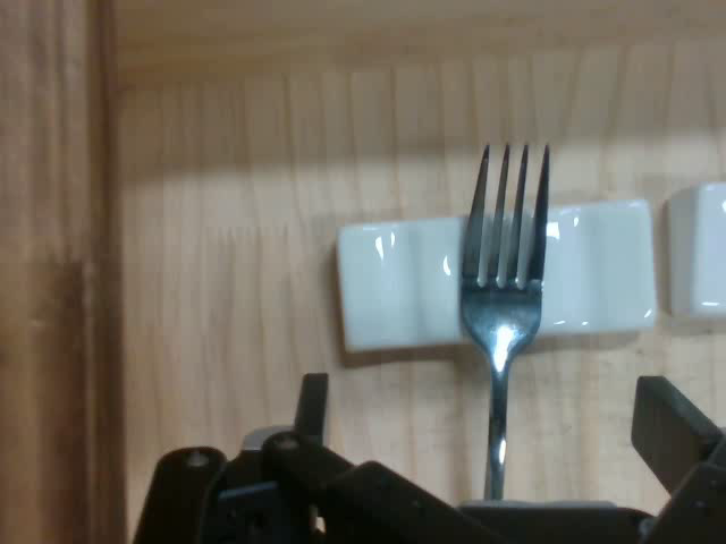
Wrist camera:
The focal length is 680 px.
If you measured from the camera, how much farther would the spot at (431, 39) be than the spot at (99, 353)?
Approximately 4.4 inches
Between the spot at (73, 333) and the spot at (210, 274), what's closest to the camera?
The spot at (73, 333)
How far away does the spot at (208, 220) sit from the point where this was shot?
Approximately 10.4 inches
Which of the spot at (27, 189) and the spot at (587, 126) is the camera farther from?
The spot at (587, 126)
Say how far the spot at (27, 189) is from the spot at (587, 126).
Approximately 7.7 inches
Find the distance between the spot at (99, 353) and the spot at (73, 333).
Approximately 0.3 inches
